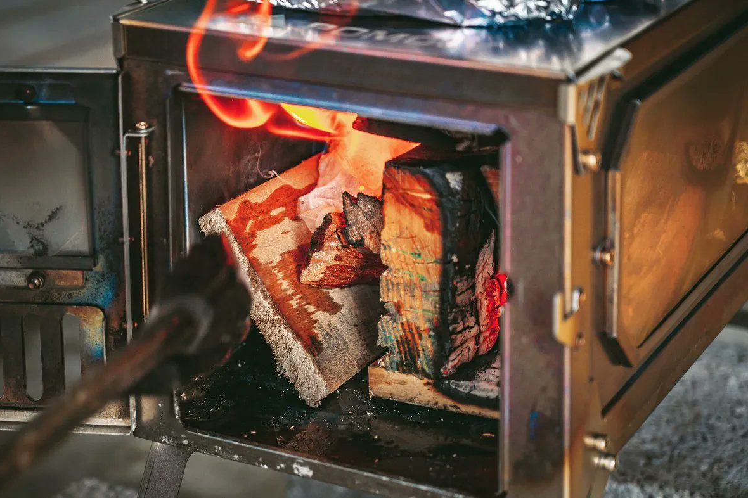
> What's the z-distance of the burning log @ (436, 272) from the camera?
56.3 centimeters
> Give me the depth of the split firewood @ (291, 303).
61.0 centimeters
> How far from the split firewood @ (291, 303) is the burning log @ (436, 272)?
7.5 centimeters
